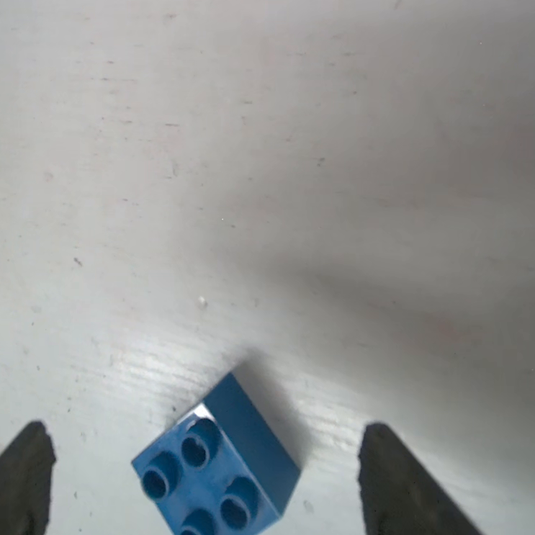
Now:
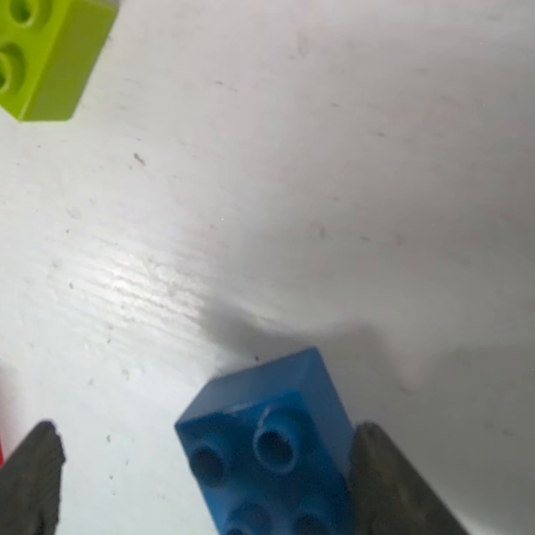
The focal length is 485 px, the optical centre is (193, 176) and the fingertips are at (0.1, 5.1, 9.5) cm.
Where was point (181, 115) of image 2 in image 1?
[102, 226]
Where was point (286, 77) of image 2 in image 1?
[168, 192]
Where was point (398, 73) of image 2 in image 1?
[236, 182]
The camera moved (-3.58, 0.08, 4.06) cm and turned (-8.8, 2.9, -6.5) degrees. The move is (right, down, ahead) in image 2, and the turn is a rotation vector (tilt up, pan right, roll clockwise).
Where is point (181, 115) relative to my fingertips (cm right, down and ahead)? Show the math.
Match in image 1: (102, 226)
Lens distortion: small
Corrected for the turn = (102, 226) rotated by (8.8, -2.9, 6.5) degrees = (76, 139)
Parallax in x = 76 - 181 = -105 px
Pixels from centre = 76 - 193 = -117 px
Depth = (focal length * move right - pixels from centre * move ahead) / parallax = (485 * (-3.58) - (-117) * 4.06) / (-105) = (-1736.3 - (-475.02)) / (-105) = -1261.28 / (-105) = 12.0 cm
Right of the camera = (x - centre x) * depth / focal length = (181 - 193) * 12.0 / 485 = -0.3 cm
Down from the camera = (y - centre y) * depth / focal length = (115 - 176) * 12.0 / 485 = -1.5 cm
Offset = (right, down, depth) - fingertips = (-0.3, -1.5, 12.0) - (0.1, 5.1, 9.5) = (-0.4, -6.6, 2.5) cm
If I closed now, would that point be between the fingertips? no
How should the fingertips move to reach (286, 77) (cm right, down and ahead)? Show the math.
Match in image 1: (168, 192)
Lens distortion: small
Corrected for the turn = (168, 192) rotated by (8.8, -2.9, 6.5) degrees = (146, 113)
Parallax in x = 146 - 286 = -140 px
Pixels from centre = 146 - 193 = -47 px
Depth = (focal length * move right - pixels from centre * move ahead) / parallax = (485 * (-3.58) - (-47) * 4.06) / (-140) = (-1736.3 - (-190.82)) / (-140) = -1545.48 / (-140) = 11.0 cm
Right of the camera ~ 2.1 cm
Down from the camera ~ -2.1 cm
Offset = (right, down, depth) - fingertips = (2.1, -2.1, 11.0) - (0.1, 5.1, 9.5) = (2.0, -7.2, 1.5) cm
If I closed now, would that point be between the fingertips? no
